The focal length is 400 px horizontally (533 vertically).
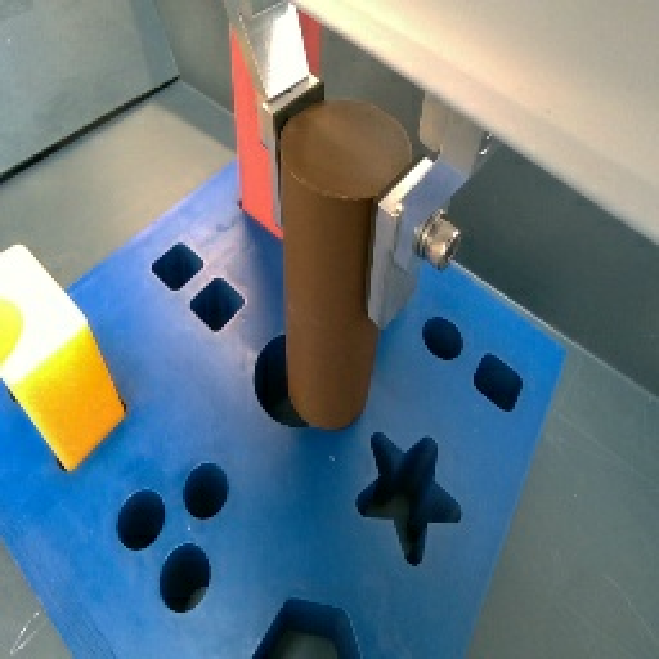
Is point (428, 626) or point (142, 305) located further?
point (142, 305)

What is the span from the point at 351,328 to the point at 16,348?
11.6cm

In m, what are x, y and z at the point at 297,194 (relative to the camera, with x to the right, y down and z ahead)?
(-0.007, -0.029, 0.117)

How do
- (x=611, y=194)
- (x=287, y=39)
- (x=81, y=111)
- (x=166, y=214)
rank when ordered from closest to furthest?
(x=611, y=194) → (x=287, y=39) → (x=166, y=214) → (x=81, y=111)

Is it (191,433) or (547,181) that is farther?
(547,181)

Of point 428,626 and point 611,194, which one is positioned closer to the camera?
point 611,194

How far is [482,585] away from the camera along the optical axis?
0.161 metres

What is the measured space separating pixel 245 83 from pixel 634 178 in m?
0.182

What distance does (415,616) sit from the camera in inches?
6.03

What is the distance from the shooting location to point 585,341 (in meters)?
0.290

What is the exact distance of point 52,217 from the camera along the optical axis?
1.021 feet

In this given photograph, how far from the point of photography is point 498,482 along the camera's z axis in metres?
0.183

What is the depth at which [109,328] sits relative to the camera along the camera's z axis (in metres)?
0.205

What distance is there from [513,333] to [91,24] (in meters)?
0.417

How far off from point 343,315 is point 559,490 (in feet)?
0.601

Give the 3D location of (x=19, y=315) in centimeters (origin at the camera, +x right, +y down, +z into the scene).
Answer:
(-11.0, -0.4, 14.4)

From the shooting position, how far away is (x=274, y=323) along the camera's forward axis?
0.707 feet

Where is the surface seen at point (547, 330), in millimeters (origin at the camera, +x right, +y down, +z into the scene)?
(168, 1, 298)

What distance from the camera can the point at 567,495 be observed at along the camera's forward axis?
0.237 meters

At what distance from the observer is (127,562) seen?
0.504ft

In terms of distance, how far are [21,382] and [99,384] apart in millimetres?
31

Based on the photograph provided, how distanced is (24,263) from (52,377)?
0.039 meters

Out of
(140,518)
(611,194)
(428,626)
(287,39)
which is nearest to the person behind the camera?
(611,194)
